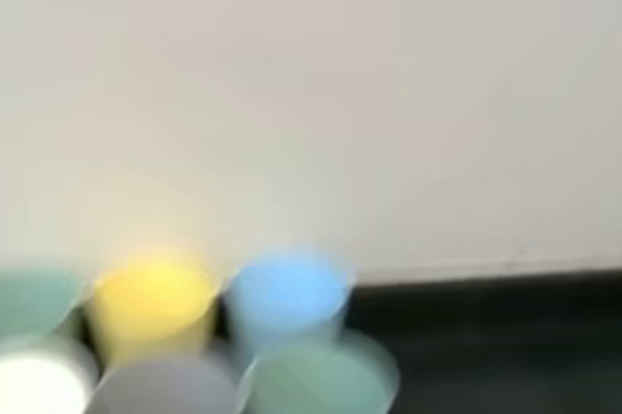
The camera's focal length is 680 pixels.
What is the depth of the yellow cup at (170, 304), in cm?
44.3
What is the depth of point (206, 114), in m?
0.42
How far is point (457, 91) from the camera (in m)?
0.44
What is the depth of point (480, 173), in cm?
47.1
